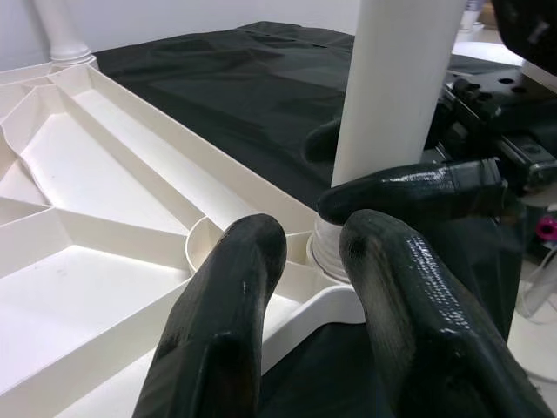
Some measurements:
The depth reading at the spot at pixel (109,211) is 236 mm.
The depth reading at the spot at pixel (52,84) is 378 mm.
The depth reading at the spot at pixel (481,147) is 141 mm.
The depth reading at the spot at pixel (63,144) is 315 mm.
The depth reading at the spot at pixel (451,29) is 112 mm.
